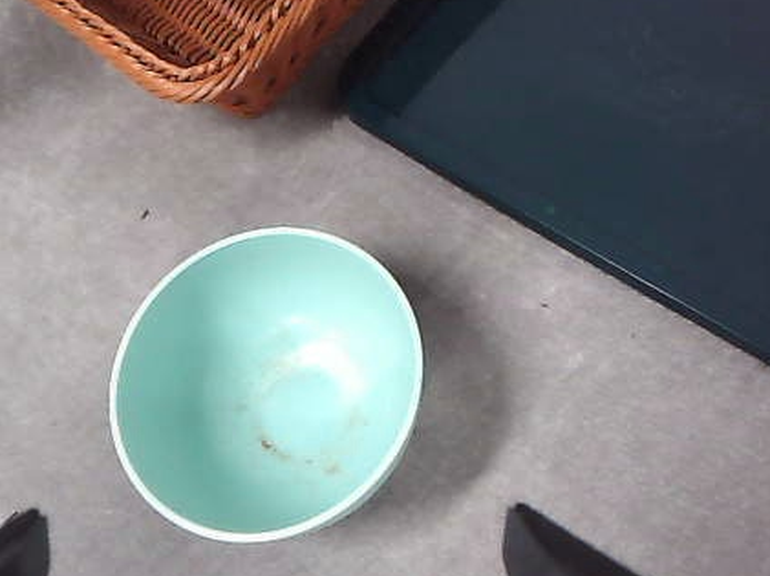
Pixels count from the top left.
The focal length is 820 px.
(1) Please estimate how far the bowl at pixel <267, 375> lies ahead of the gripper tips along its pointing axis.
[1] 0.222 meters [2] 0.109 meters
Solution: [1]
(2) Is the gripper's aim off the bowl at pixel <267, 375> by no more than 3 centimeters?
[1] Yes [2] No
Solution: [2]
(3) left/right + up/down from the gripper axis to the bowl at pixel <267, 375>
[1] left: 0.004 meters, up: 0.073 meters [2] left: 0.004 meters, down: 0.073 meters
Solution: [2]
